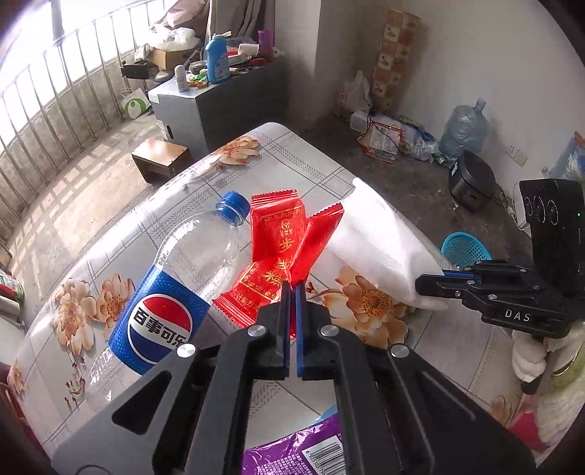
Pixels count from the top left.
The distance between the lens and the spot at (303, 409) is 14.7cm.
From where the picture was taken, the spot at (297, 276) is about 11.9cm away.
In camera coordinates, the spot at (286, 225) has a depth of 14.5cm.
